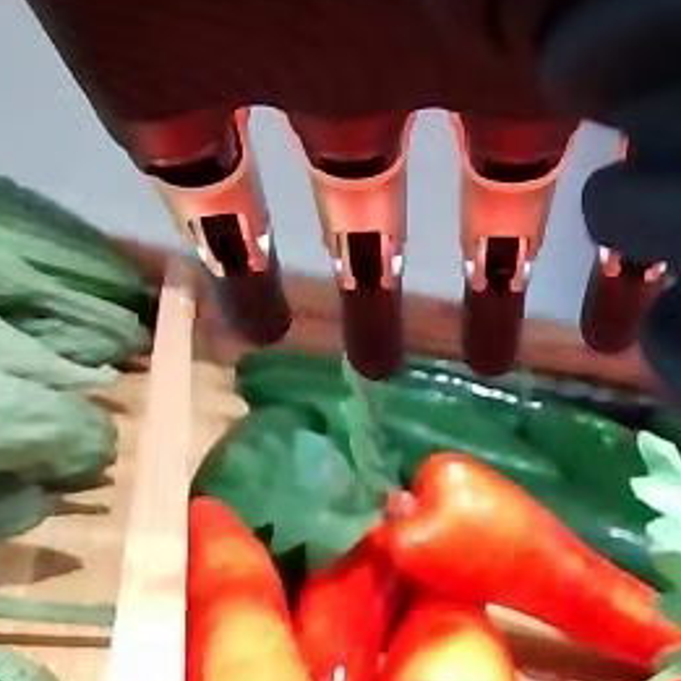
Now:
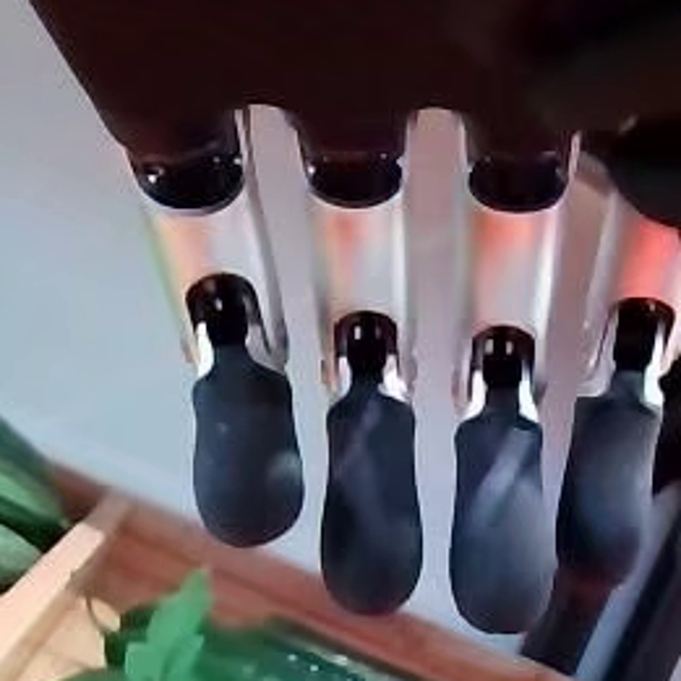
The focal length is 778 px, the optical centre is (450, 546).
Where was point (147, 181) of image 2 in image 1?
on the gripper
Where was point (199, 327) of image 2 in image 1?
moved
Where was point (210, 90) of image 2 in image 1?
on the gripper
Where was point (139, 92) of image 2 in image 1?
on the gripper
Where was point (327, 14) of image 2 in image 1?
on the gripper
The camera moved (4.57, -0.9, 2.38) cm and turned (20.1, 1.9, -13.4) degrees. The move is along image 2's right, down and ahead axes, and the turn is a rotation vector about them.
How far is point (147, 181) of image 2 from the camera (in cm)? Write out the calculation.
Same point in image 1: it moves with the camera, so can't triangulate
Depth by eye ≈ 11.1 cm
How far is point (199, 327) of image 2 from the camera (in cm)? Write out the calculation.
Same point in image 1: it moved, so can't triangulate
Depth by eye ≈ 12.8 cm
